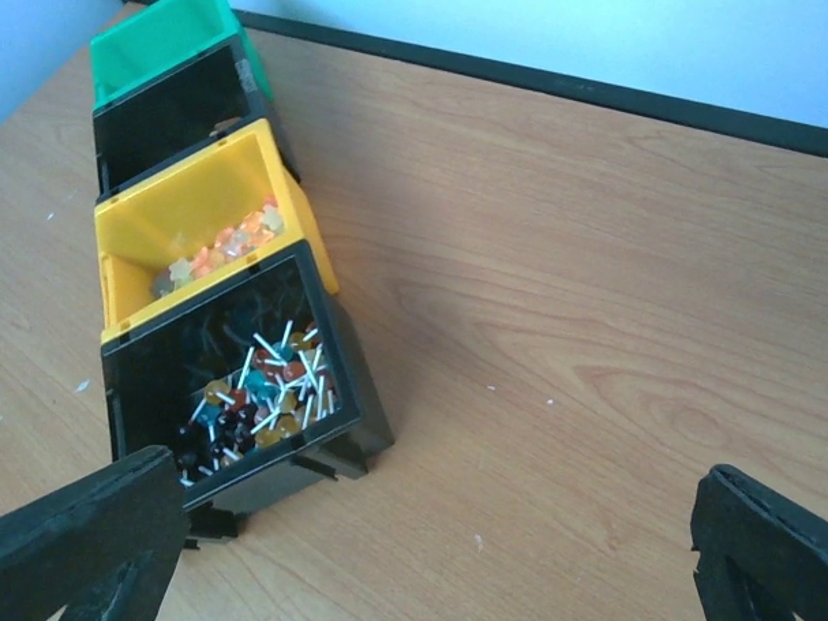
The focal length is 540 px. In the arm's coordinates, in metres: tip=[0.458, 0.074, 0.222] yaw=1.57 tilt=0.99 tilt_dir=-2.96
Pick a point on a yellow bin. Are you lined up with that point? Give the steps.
Yellow bin: pixel (158, 223)
Spot straight below the gripper: (554, 560)
Gap right in the picture ≈ -0.267 m
Gap up in the picture ≈ 0.226 m
Picture right, in the arm's axes = (cos(yaw), sin(yaw)) = (cos(1.57), sin(1.57)) = (0.001, 1.000)
Picture up, in the arm's axes = (-sin(yaw), cos(yaw)) = (-1.000, 0.001)
Move = gap right × picture right + gap up × picture up = -0.267 × (0.001, 1.000) + 0.226 × (-1.000, 0.001) = (-0.226, -0.267) m
Goal = tip + move = (0.458, 0.074) + (-0.226, -0.267) = (0.232, -0.193) m
Length of the move = √((-0.226)² + (-0.267)²) = 0.350 m
Lined up (within 0.02 m)? 0.350 ≥ 0.02, so no
